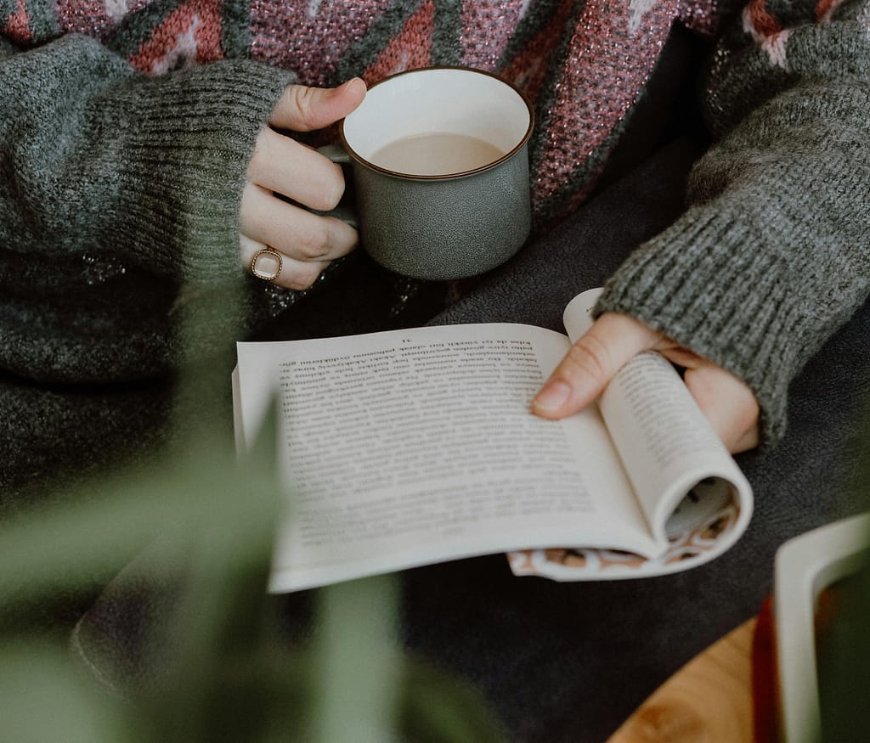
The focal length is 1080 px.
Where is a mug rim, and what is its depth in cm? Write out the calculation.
Pixel: (444, 176)
Endpoints: (346, 149), (533, 111)
Size in the image = sqrt((533 - 346)^2 + (149 - 111)^2) = 191 px
Actual size: about 8.4 cm
Distance from the camera = focal length * actual size / size in the image = 1080 * 8.4 / 191 = 47.5 cm
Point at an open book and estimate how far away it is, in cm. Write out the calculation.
Pixel: (483, 457)
Endpoints: (237, 429), (748, 488)
Size in the image = sqrt((748 - 237)^2 + (488 - 429)^2) = 514 px
Actual size: about 19.6 cm
Distance from the camera = focal length * actual size / size in the image = 1080 * 19.6 / 514 = 41.2 cm
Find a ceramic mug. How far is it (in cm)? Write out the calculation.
Pixel: (440, 171)
Endpoints: (437, 67), (442, 279)
Size in the image = sqrt((442 - 437)^2 + (279 - 67)^2) = 212 px
Actual size: about 9.9 cm
Distance from the camera = focal length * actual size / size in the image = 1080 * 9.9 / 212 = 50.4 cm
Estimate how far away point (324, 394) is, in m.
0.452
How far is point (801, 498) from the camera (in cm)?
42.8
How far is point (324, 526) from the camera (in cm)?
39.8
